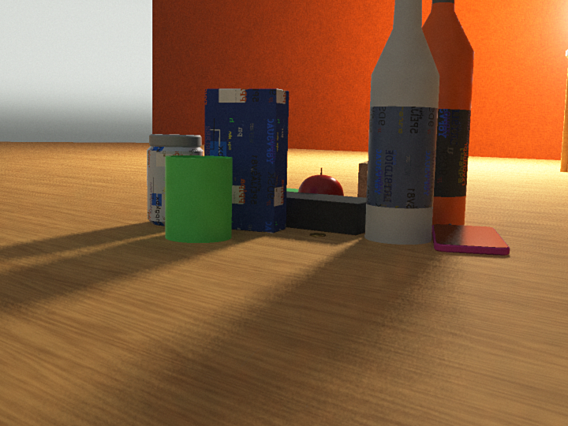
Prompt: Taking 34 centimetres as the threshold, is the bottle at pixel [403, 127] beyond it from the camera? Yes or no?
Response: Yes.

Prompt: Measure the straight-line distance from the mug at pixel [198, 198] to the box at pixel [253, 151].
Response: 11.3 centimetres.

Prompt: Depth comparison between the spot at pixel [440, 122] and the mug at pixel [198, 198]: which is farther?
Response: The spot at pixel [440, 122].

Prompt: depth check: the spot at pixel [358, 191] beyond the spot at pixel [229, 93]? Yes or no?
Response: Yes.

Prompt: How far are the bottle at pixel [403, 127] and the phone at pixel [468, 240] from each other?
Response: 14.1 centimetres.

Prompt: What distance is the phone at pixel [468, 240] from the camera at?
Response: 67.4 centimetres.

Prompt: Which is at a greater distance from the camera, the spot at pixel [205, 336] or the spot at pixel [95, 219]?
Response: The spot at pixel [95, 219].

